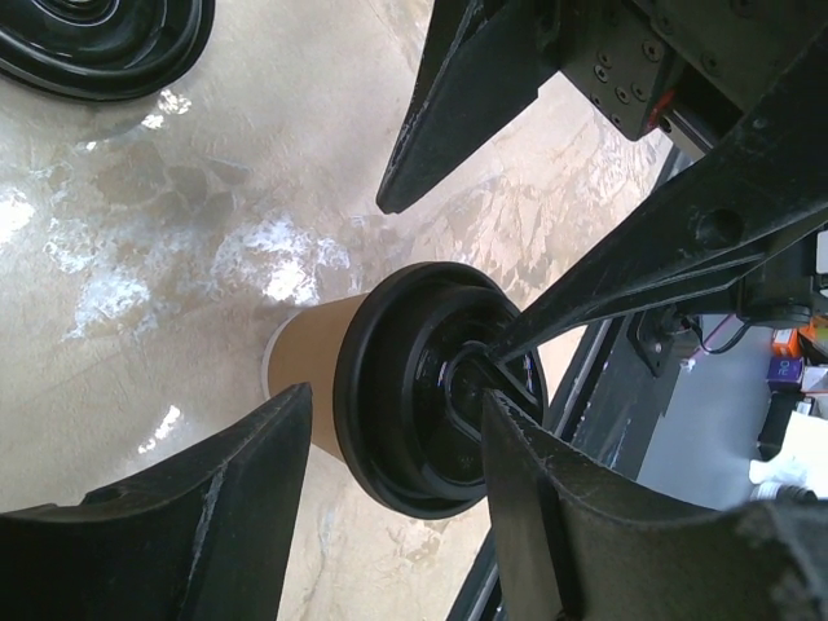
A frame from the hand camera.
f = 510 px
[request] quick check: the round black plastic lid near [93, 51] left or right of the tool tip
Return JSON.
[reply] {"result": "left"}
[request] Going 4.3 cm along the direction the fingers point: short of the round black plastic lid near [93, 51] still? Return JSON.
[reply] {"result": true}
